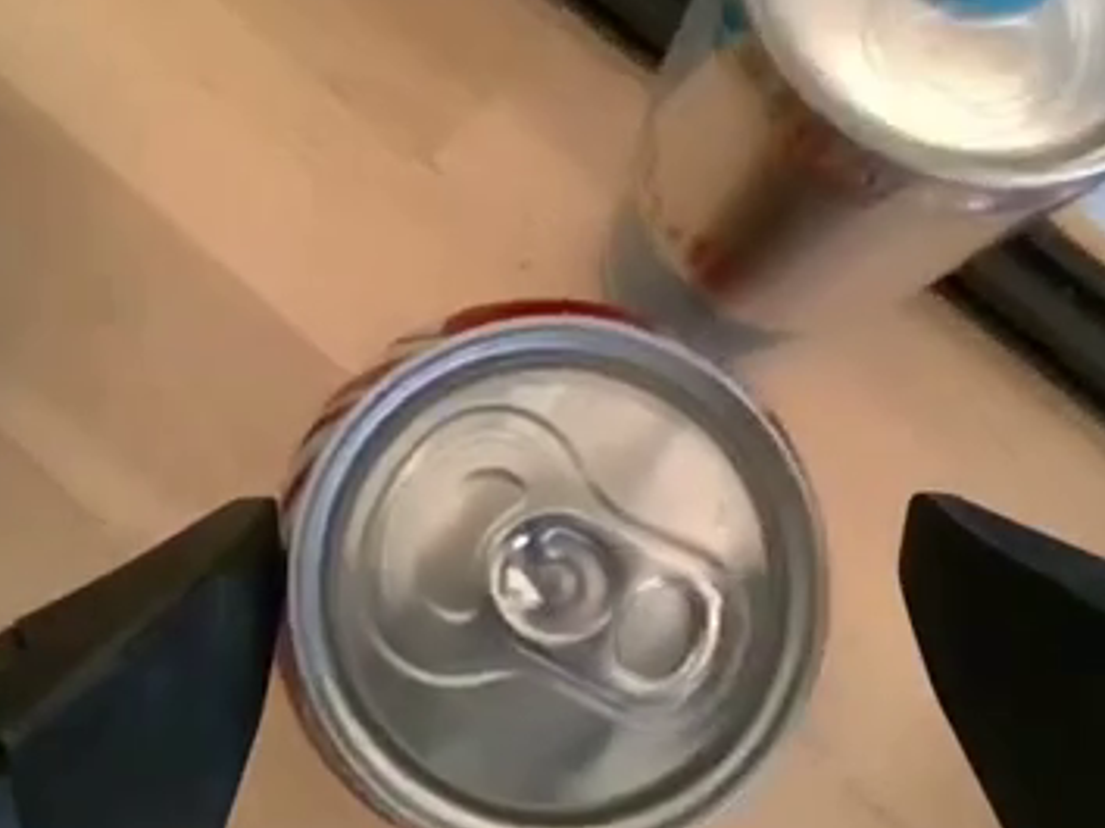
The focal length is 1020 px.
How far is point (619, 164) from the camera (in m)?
0.235
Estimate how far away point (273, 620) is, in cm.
10.0
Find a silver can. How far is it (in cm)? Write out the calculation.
Pixel: (550, 523)
Endpoints: (290, 592), (824, 578)
Apparent size = √((824 − 290)² + (592 − 578)²) = 534 px
Actual size ≈ 5.5 cm
Depth = focal length × actual size / apparent size = 1020 × 5.5 / 534 = 10.5 cm
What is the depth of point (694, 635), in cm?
10.4
